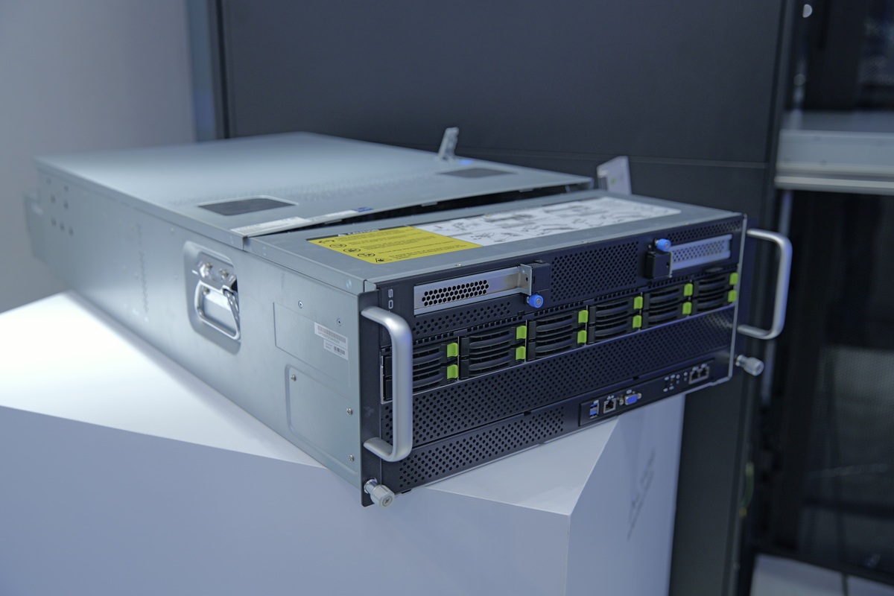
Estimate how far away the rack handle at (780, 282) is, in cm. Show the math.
Edge pixels: (770, 231), (760, 339)
Real span ≈ 11.0 cm
Span in pixels = √((770 - 760)² + (339 - 231)²) = 108 px
Focal length ≈ 940 px
Depth = focal length × real span / span in pixels = 940 × 11.0 / 108 = 95.7 cm
